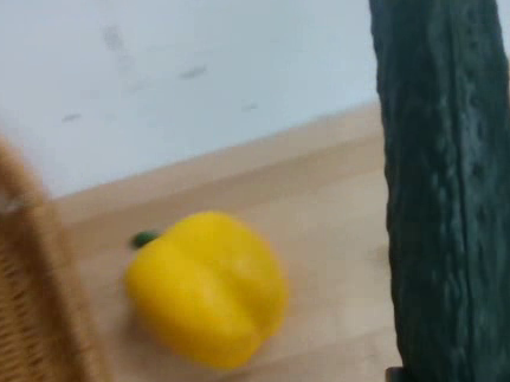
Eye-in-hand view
Operator: Looking at the yellow pepper @ [207, 303], how wide is it?
1) 139 millimeters
2) 77 millimeters
Robot: 2
Operator: what is distance of the cucumber @ [456, 232] to the camera
1) 154 millimeters
2) 80 millimeters
Robot: 1
Operator: How far off is the yellow pepper @ [207, 303] from whoever took this picture?
1) 83 millimeters
2) 353 millimeters
3) 172 millimeters
4) 727 millimeters
Robot: 2
